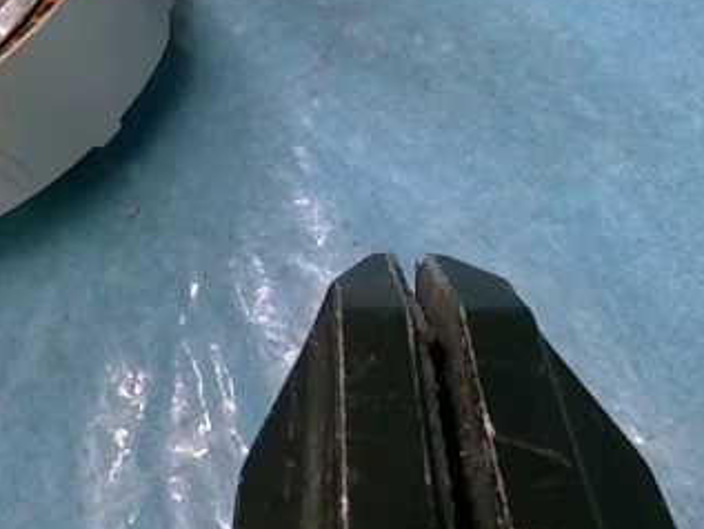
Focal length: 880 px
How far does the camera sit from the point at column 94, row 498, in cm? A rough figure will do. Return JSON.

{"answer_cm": 13}

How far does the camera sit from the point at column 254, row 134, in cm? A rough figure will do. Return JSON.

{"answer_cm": 16}

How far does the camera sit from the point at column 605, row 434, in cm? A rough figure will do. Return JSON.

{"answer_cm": 7}

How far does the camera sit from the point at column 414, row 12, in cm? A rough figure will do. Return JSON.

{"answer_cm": 17}

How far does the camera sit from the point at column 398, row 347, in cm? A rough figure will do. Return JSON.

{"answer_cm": 8}

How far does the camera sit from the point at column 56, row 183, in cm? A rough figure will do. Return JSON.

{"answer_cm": 17}

